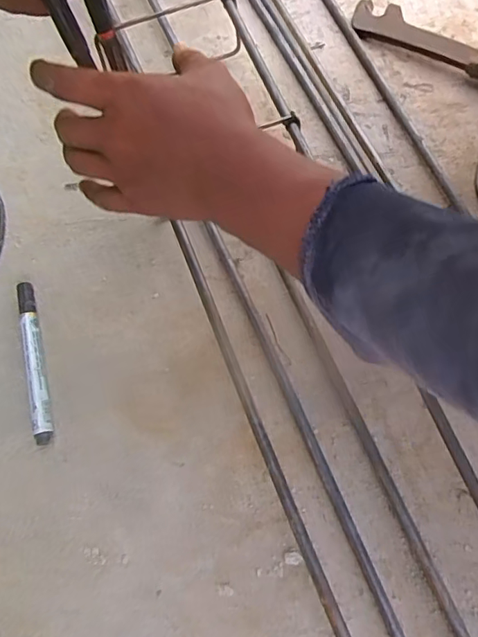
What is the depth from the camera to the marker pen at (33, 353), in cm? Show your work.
Edges: (25, 282), (44, 445)
Actual size across the view ≈ 14.0 cm
Size in the image = √((44 - 25)² + (445 - 282)²) = 164 px
Focal length ≈ 500 px
Distance = focal length × actual size / size in the image = 500 × 14.0 / 164 = 42.7 cm
